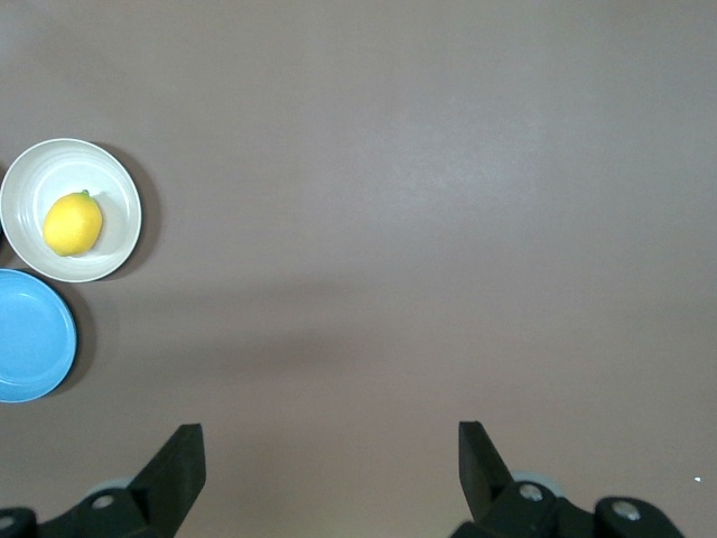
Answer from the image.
Tell me the distance from the viewpoint to the spot at <62, 299>.
=> ~61.6cm.
camera to the spot at <115, 150> distance pls
=> ~60.5cm.
Give the depth of the spot at <138, 426> relative to the camera.
=> ~64.9cm.
From the camera, how far is the spot at <616, 302>?
=> ~61.3cm.
From this vantage point, how far off is the spot at <15, 213>?
=> ~59.5cm.
How far is the spot at <382, 469> from me, looking through this camera?
=> ~64.7cm.
